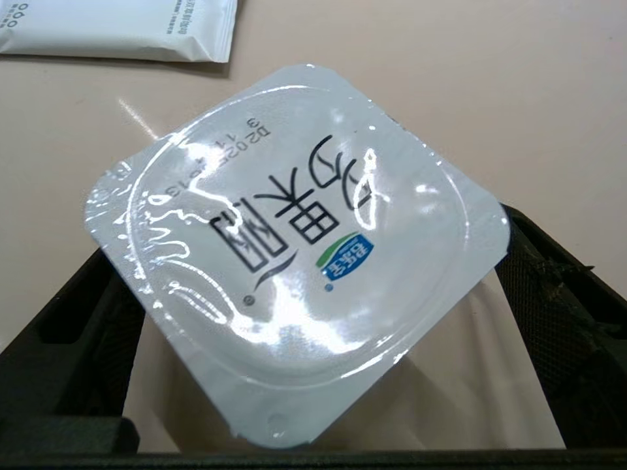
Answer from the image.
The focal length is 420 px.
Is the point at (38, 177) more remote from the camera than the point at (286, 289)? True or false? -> True.
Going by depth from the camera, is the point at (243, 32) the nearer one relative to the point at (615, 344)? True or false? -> False.
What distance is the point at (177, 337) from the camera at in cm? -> 6.9
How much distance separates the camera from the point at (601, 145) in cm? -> 16.9
